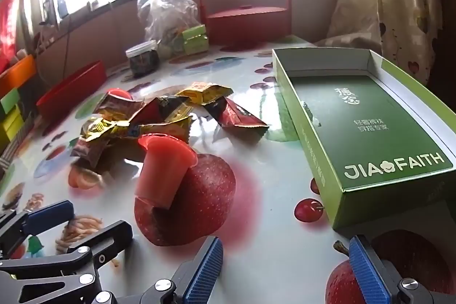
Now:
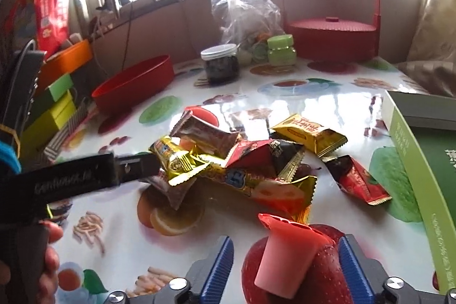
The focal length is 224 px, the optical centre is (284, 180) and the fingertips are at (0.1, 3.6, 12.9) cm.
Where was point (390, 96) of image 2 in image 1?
[275, 53]
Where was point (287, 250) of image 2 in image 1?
[155, 160]
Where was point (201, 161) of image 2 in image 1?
[111, 123]
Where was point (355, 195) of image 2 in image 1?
[229, 126]
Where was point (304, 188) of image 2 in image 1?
[185, 126]
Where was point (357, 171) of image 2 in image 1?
[230, 107]
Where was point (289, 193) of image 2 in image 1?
[172, 130]
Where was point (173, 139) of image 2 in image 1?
[95, 115]
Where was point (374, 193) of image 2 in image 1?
[245, 121]
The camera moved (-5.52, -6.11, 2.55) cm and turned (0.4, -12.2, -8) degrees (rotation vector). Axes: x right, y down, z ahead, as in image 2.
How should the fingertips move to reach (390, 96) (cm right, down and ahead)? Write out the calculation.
Same point in image 1: (275, 53)
Lens distortion: too large to triangulate
Depth ≈ 22.0 cm
Right of the camera ≈ 12.1 cm
Down from the camera ≈ -9.5 cm
Offset = (right, down, depth) - fingertips = (12.1, -9.5, 22.0) - (0.1, 3.6, 12.9) = (12.0, -13.1, 9.1) cm
Between the fingers? no
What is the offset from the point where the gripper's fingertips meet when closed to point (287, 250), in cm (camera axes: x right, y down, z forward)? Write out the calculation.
Same point in image 1: (155, 160)
Lens distortion: significant, but it mostly cancels in the depth
Without the rotation = (155, 160) rotated by (-0.4, 12.2, 8) degrees = (216, 150)
Shift in y = 150 - 250 = -100 px
Pixels from centre = 150 - 180 = -30 px
Depth = (focal length · move down - pixels from centre · move ahead) / shift = (224 · (-6.11) - (-30) · 2.55) / (-100) = (-1368.64 - (-76.5)) / (-100) = -1292.14 / (-100) = 12.9 cm
Right of the camera = (x - centre x) · depth / focal length = (287 - 284) · 12.9 / 224 = 0.2 cm
Down from the camera = (y - centre y) · depth / focal length = (250 - 180) · 12.9 / 224 = 4.0 cm
Offset = (right, down, depth) - fingertips = (0.2, 4.0, 12.9) - (0.1, 3.6, 12.9) = (0.1, 0.4, 0.0) cm
Between the fingers? yes
